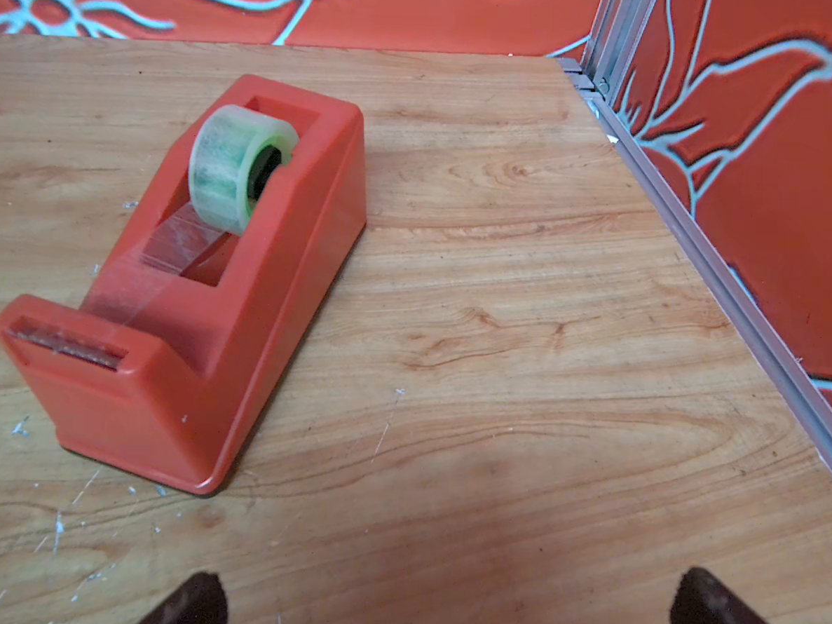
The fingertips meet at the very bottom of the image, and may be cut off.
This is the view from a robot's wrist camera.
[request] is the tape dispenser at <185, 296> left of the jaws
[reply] Yes.
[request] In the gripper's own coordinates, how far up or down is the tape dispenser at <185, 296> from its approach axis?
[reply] 0.028 metres up.
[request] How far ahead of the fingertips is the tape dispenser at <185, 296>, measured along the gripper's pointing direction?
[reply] Approx. 0.079 metres.
